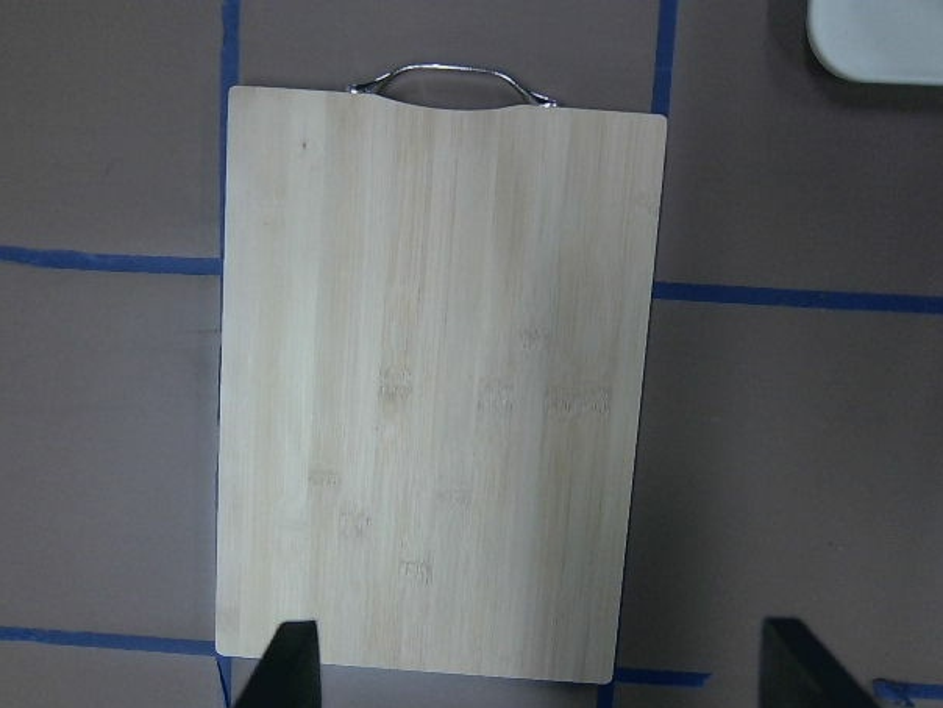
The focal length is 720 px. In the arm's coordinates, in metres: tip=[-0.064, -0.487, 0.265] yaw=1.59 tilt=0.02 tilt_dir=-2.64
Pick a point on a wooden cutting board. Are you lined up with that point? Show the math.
Wooden cutting board: pixel (439, 272)
Where the gripper would land: (506, 434)
Offset right in the picture ≈ -0.036 m
Offset up in the picture ≈ 0.094 m
Picture right, in the arm's axes = (cos(yaw), sin(yaw)) = (cos(1.59), sin(1.59)) = (-0.019, 1.000)
Picture up, in the arm's axes = (-sin(yaw), cos(yaw)) = (-1.000, -0.019)
Move = offset right · picture right + offset up · picture up = -0.036 · (-0.019, 1.000) + 0.094 · (-1.000, -0.019) = (-0.093, -0.038) m
New position = tip + move = (-0.064, -0.487) + (-0.093, -0.038) = (-0.157, -0.525) m
Length of the move = √((-0.093)² + (-0.038)²) = 0.100 m
Lined up (within 0.02 m)? 0.100 ≥ 0.02, so no
